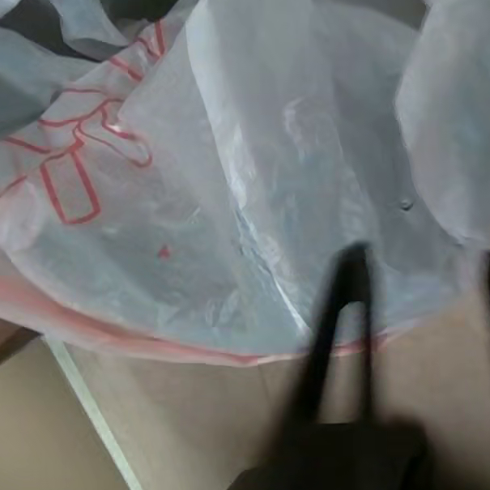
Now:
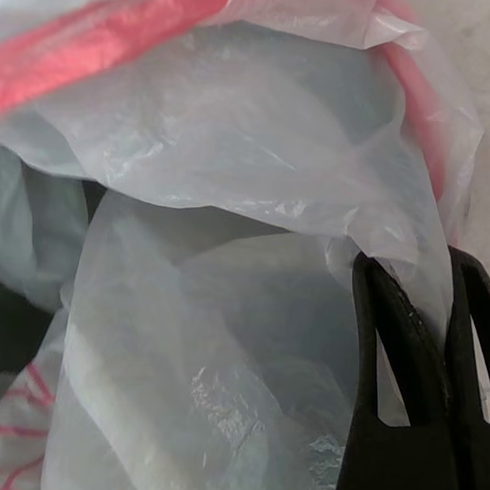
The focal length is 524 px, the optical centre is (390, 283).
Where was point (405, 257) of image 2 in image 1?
out of view
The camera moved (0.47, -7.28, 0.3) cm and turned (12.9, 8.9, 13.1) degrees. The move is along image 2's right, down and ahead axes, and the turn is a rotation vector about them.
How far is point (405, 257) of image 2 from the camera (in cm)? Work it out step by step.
In image 1: out of view, so can't triangulate
Estimated depth ≈ 11.3 cm
